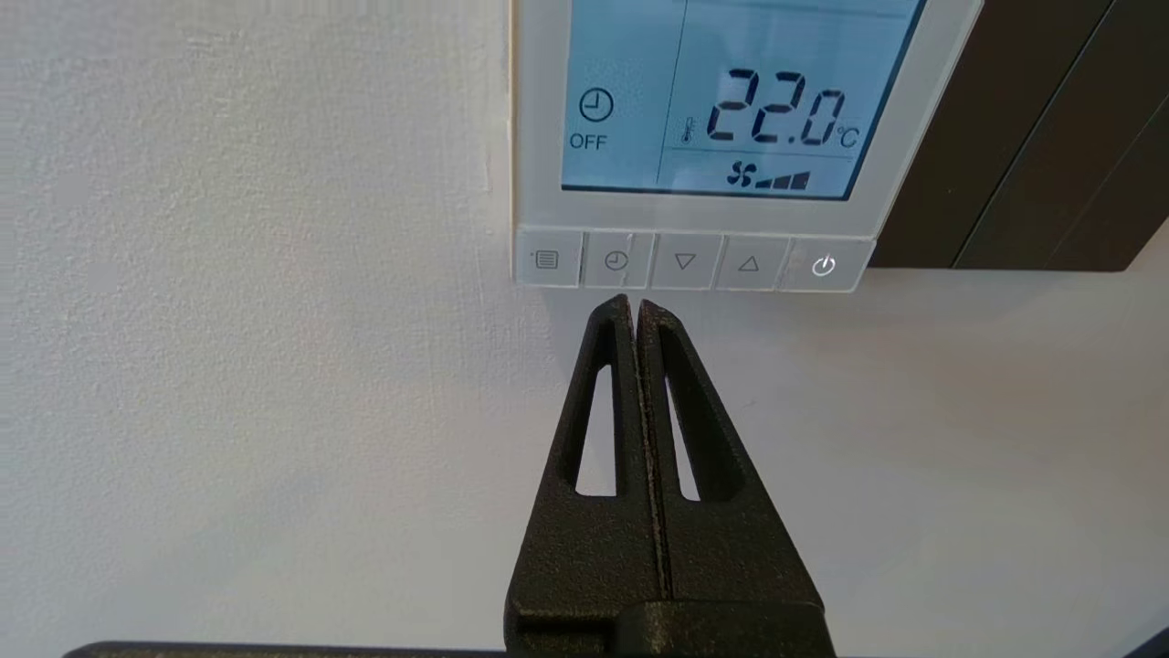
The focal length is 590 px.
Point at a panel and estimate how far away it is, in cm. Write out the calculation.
Pixel: (540, 111)
Endpoints: (514, 146), (919, 146)
Apparent size = 919 − 514 = 405 px
Physical size ≈ 8.5 cm
Depth = focal length × physical size ÷ apparent size = 590 × 8.5 ÷ 405 = 12.4 cm
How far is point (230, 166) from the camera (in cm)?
13.0
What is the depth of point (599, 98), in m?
0.114
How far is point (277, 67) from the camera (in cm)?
11.9
